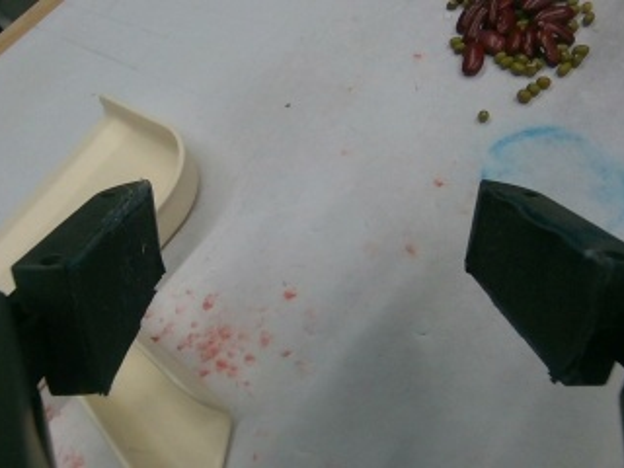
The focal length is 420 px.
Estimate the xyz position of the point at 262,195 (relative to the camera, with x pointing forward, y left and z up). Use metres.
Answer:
(0.181, 0.021, 0.016)

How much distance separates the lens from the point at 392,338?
0.138m

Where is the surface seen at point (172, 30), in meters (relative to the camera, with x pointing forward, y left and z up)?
(0.270, 0.091, 0.132)

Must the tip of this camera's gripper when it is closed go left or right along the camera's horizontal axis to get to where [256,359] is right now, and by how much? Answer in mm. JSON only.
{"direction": "left", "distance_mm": 19}

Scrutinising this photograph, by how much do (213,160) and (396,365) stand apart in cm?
12.5

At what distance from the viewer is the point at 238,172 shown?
0.192 meters

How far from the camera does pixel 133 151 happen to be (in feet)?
0.705

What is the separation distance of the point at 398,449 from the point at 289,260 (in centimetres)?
7.4

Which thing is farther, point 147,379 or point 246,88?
point 246,88

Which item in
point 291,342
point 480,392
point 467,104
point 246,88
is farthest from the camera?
point 246,88

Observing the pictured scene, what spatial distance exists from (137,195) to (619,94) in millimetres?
171

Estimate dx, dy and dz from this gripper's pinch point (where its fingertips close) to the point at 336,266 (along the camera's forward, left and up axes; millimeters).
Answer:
(48, -9, -16)

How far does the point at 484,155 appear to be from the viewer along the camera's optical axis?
0.162 metres

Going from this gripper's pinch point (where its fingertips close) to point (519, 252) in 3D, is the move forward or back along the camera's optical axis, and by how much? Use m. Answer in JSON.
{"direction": "back", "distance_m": 0.034}

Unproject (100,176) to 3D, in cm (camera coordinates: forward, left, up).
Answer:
(21.3, 10.9, 3.0)

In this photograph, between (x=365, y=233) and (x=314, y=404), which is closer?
(x=314, y=404)

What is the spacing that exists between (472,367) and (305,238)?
7.3cm

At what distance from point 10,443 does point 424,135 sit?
164mm

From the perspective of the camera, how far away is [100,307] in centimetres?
7.5

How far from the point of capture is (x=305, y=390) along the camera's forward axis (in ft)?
0.448

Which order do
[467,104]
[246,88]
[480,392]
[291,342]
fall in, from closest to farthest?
[480,392] < [291,342] < [467,104] < [246,88]

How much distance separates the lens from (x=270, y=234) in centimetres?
17.0

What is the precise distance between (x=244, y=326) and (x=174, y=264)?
4.5 centimetres

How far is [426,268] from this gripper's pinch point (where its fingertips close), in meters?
0.057

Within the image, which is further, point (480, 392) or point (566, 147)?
point (566, 147)

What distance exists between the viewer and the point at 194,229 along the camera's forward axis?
0.182m

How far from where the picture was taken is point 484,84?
0.179 meters
